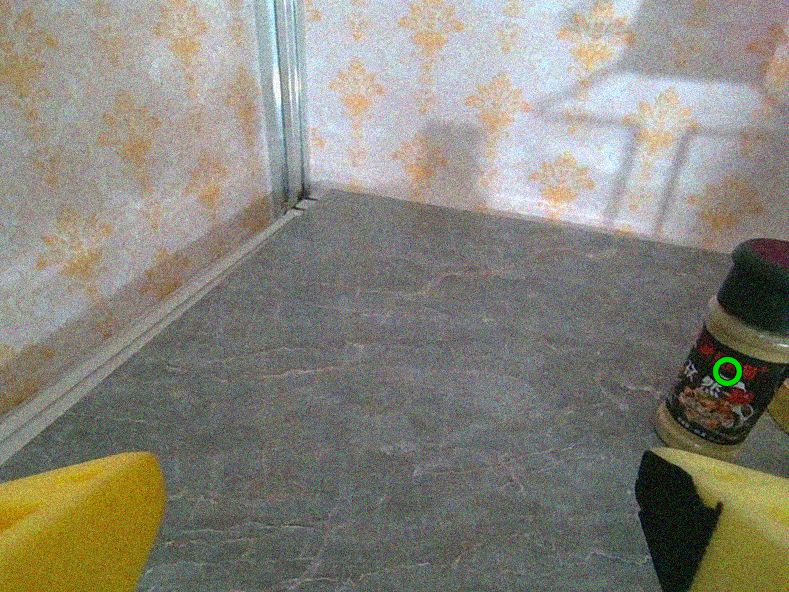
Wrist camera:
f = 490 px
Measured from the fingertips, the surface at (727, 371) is 18.9 cm away.
